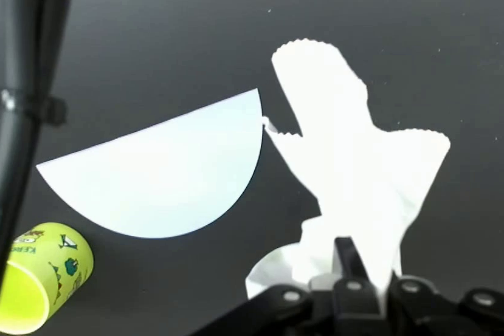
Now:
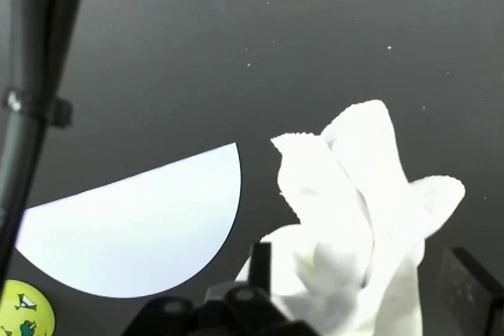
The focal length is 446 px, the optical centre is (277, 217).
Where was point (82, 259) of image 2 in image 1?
[115, 202]
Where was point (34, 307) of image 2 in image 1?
[75, 246]
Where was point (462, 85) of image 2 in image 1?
[472, 25]
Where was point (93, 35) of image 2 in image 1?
out of view
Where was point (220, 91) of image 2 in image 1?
[238, 39]
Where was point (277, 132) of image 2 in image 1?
hidden
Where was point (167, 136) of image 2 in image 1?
[189, 84]
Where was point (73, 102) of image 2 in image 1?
[100, 54]
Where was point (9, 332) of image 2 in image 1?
[56, 267]
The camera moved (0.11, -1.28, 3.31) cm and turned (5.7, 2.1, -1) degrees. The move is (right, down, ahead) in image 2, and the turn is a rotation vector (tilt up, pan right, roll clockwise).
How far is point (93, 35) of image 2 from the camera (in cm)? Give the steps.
Match in image 1: out of view, so can't triangulate
Estimated depth ≈ 39.8 cm
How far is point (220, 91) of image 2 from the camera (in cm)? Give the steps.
Match in image 1: (238, 39)
Lens distortion: small
With the camera's turn undone = (238, 39) rotated by (-5.7, -2.1, 1) degrees = (226, 87)
Disparity in x = 226 − 220 = 6 px, too small to triangulate
Estimated depth ≈ 40.4 cm
